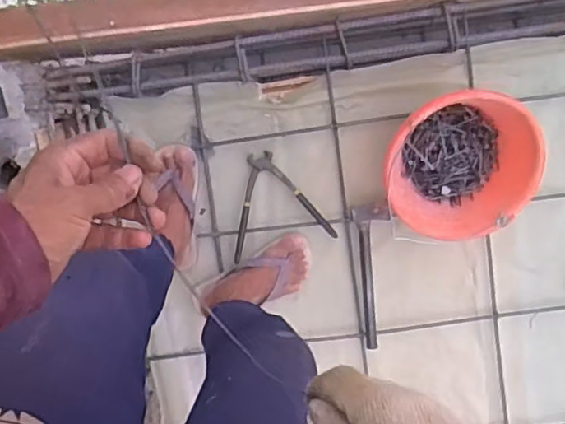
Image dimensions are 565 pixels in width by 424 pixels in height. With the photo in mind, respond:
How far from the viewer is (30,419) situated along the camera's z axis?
0.454m

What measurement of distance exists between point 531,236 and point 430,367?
1.050 feet

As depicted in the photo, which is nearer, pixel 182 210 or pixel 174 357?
pixel 182 210

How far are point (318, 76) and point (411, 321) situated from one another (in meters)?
0.505

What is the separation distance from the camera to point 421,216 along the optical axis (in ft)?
3.412

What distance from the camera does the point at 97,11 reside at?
94.2 centimetres

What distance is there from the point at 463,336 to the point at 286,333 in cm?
54.3

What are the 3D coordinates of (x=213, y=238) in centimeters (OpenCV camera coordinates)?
(-13.4, 5.1, 116.1)

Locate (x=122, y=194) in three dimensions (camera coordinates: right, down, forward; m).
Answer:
(-0.108, -0.012, 0.405)

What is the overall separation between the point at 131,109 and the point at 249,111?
0.217 metres

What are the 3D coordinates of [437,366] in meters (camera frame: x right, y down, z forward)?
(0.305, 0.305, 1.197)

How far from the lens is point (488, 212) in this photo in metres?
1.019

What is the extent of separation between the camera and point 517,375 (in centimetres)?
120.4

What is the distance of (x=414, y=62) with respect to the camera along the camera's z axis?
43.31 inches

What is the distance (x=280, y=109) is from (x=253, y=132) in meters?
0.066

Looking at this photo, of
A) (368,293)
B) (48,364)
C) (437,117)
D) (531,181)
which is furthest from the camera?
(368,293)

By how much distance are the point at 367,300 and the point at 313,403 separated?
2.505 feet

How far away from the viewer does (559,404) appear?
47.50 inches

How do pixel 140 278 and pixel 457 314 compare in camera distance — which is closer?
pixel 140 278

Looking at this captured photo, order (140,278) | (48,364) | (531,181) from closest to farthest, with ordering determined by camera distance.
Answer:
1. (48,364)
2. (140,278)
3. (531,181)

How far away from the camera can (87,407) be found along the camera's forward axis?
1.733ft

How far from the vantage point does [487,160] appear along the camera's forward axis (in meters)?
1.056

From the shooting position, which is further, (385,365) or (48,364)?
(385,365)
